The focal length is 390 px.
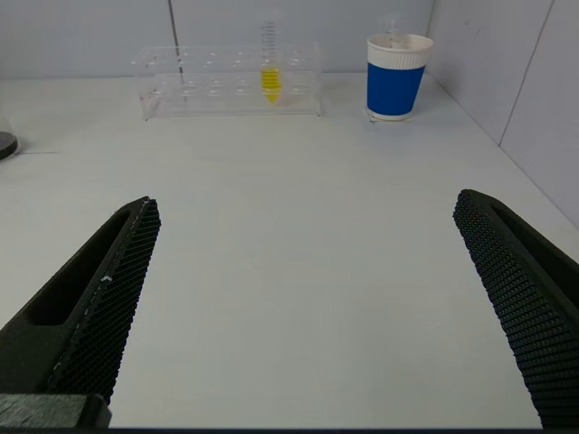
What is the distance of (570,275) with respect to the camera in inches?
3.46

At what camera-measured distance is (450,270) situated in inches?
11.79

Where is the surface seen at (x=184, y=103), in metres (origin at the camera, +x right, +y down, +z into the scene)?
(-0.142, -0.154, 0.529)

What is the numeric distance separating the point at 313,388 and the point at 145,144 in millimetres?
351

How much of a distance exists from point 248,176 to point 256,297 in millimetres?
161

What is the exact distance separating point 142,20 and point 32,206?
384 mm

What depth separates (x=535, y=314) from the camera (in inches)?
3.39

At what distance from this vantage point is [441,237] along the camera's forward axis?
33.0 centimetres

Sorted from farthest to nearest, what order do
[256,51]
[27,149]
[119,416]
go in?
[256,51] > [27,149] > [119,416]

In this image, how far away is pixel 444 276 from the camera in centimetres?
29.4

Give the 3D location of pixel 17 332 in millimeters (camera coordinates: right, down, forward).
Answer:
(-52, 22, 72)

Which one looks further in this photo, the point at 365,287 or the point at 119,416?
the point at 365,287

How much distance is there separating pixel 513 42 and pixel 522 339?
440 millimetres

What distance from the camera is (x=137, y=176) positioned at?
0.403m

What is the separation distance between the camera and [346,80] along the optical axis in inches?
24.86

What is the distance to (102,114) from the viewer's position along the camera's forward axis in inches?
20.88

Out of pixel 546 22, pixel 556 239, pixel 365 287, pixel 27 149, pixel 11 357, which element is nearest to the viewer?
pixel 11 357

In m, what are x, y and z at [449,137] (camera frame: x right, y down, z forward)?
(0.189, -0.094, 0.473)

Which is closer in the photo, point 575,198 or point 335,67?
point 575,198

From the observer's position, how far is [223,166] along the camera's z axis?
0.419 metres

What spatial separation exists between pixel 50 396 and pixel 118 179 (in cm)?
37.2

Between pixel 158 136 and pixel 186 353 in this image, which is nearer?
pixel 186 353

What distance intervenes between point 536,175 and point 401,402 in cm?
28.9
